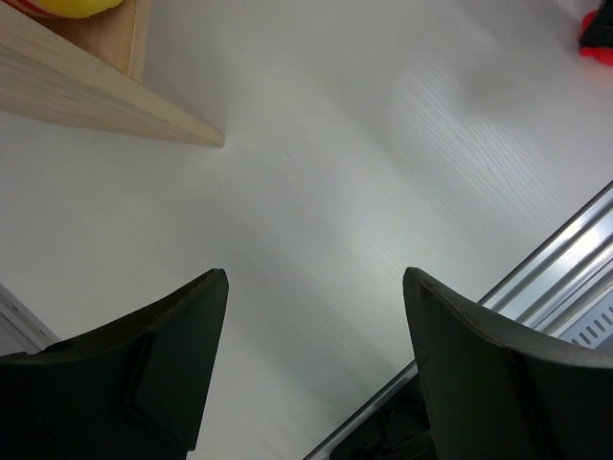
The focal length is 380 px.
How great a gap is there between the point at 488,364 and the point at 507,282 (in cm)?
40.1

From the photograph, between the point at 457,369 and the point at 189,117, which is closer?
the point at 457,369

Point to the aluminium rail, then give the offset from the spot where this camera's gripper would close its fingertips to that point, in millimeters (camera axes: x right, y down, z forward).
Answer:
[565,267], offset (290, 23, 274)

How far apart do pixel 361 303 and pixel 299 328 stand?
78 mm

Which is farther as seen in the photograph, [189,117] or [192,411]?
[189,117]

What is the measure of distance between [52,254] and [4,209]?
0.075 meters

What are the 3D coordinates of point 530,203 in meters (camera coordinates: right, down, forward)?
(0.246, -0.030, 0.417)

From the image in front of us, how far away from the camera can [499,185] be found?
1.363 ft

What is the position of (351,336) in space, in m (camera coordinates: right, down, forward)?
(0.047, 0.124, 0.438)

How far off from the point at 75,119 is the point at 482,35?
41.5 centimetres

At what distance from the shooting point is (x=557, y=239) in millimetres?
420

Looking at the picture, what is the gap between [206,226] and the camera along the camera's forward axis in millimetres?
429

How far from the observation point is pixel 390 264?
1.403ft

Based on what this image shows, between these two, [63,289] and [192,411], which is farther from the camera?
[63,289]

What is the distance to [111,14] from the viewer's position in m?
0.201

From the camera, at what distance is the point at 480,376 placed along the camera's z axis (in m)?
0.079

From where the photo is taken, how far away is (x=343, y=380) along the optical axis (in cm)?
44.4

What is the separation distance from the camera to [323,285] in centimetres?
43.2
